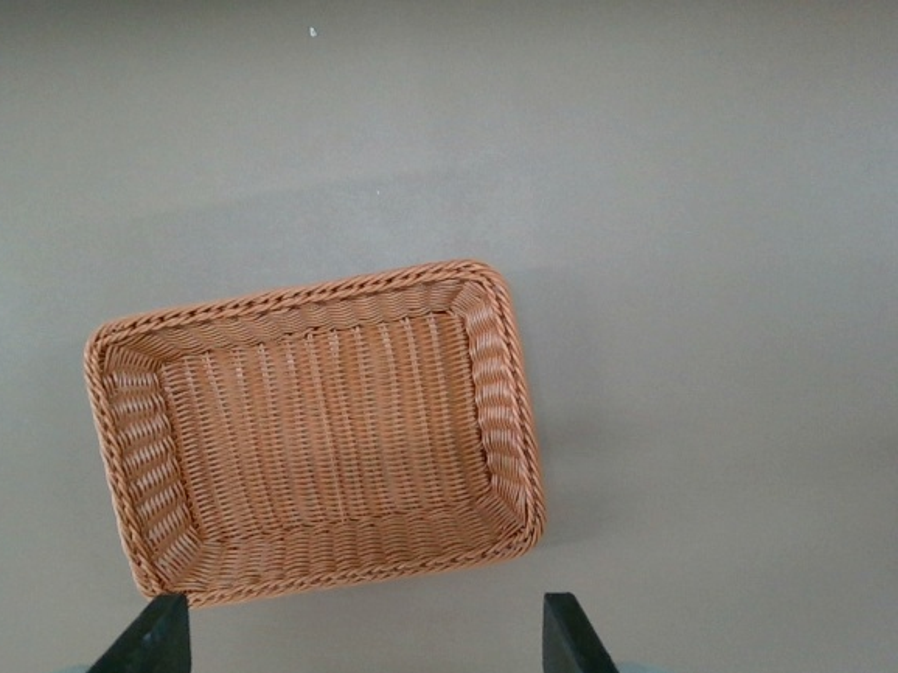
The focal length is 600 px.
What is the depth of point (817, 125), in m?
0.510
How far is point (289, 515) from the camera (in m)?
0.549
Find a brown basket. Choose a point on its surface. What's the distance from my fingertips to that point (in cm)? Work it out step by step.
Where the fingertips would meet: pixel (367, 607), depth ≈ 16.4 cm
Brown basket: pixel (316, 435), depth ≈ 54.2 cm
Ahead = object depth − fingertip depth = 54.2 − 16.4 = 37.8 cm
Right of the fingertips ≈ -7.0 cm
Down from the fingertips ≈ -1.2 cm
Total distance = √(ahead² + right² + down²) = √(37.8² + (-7.0)² + (-1.2)²) = 38.5 cm
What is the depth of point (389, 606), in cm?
55.8
